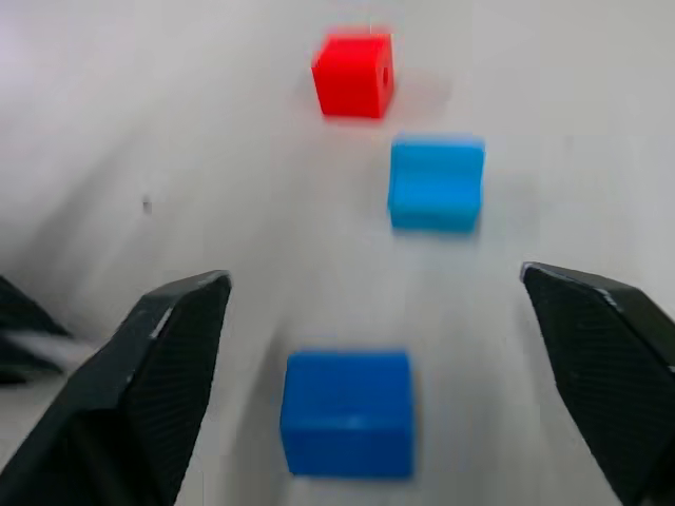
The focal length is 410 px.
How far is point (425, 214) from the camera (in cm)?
13.8
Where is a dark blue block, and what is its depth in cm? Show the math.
Position in the image: (348, 413)
Edge pixels: (281, 415), (415, 415)
Apparent span = 415 − 281 = 134 px
Actual span ≈ 3.1 cm
Depth = focal length × actual span / apparent span = 410 × 3.1 / 134 = 9.5 cm
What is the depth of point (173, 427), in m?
0.068
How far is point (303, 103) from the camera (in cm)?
20.4
